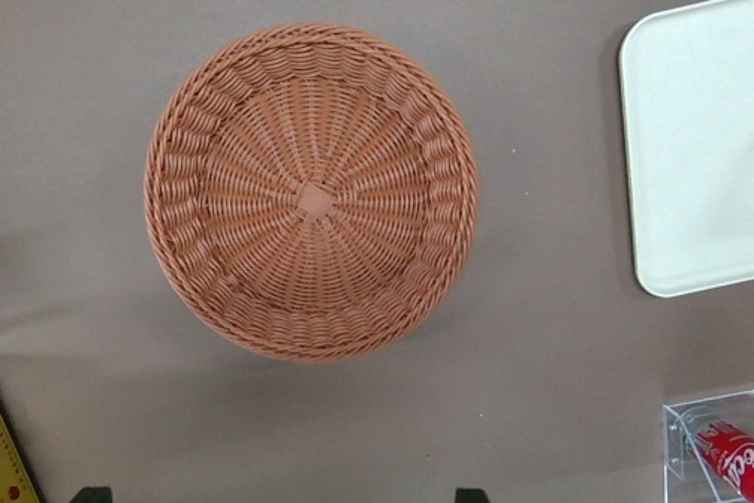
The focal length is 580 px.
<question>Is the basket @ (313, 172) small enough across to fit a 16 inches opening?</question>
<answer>yes</answer>
